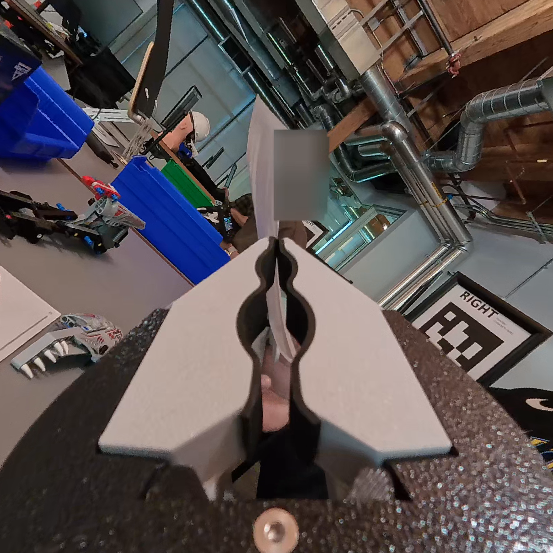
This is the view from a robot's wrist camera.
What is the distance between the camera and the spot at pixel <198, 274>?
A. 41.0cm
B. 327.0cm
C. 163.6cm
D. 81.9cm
D.
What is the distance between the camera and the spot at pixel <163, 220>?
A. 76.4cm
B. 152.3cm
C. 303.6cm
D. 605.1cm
A.
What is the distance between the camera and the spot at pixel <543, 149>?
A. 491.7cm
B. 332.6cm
B.
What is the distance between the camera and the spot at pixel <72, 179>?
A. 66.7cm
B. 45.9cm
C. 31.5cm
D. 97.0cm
A.
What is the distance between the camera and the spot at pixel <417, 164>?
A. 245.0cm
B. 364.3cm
B.
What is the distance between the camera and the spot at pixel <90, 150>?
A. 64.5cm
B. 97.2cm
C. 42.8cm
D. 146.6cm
B.
